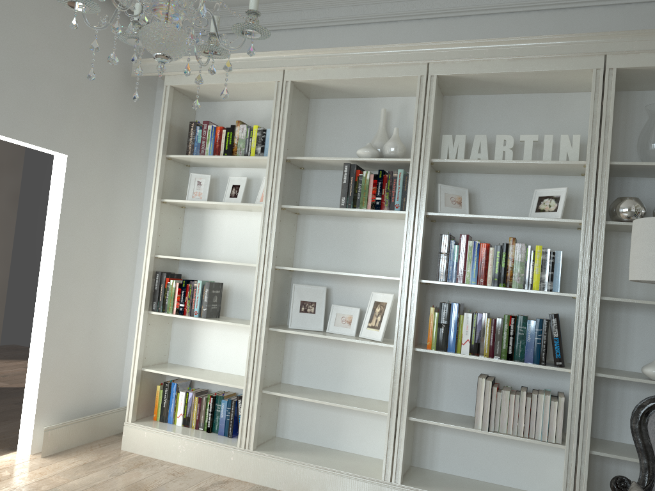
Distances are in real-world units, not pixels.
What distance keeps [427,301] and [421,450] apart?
3.12 feet

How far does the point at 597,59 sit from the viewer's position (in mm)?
3103

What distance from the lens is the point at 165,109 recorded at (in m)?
4.12

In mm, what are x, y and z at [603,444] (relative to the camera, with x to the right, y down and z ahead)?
(1540, 1108, 3164)

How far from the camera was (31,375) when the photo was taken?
3781 mm

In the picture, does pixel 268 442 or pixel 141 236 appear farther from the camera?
pixel 141 236

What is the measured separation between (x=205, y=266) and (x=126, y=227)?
27.7 inches

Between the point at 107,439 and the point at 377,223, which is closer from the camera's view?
the point at 377,223

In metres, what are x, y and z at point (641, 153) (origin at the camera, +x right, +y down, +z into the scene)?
(1.76, -0.51, 3.17)

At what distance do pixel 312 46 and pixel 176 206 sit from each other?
1.58 m

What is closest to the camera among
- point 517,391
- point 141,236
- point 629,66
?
point 629,66

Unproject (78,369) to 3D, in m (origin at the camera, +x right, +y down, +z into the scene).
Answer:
(-1.78, 0.89, 4.07)

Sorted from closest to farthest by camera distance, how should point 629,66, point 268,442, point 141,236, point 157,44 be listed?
point 157,44, point 629,66, point 268,442, point 141,236

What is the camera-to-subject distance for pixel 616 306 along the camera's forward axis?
3.31 metres

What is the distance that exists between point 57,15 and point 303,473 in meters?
3.32

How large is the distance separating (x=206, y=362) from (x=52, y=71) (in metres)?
2.26

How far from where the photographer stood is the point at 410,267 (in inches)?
135

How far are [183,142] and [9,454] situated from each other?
245 cm

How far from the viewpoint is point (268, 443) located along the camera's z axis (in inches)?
151

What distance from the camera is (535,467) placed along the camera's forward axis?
339cm

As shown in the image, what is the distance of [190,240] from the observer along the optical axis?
440 centimetres

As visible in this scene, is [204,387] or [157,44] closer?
[157,44]

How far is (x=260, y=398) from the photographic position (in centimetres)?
369
